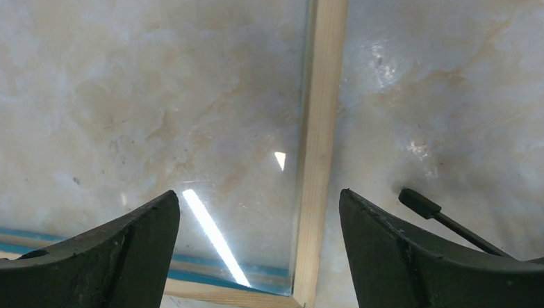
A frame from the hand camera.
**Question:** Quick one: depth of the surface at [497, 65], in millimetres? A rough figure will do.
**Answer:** 160

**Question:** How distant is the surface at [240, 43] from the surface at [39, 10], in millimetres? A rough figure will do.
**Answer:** 134

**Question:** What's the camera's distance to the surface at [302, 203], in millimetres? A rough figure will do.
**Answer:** 188

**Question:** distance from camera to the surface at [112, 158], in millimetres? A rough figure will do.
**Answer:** 211

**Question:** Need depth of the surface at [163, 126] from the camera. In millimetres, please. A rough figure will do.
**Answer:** 198

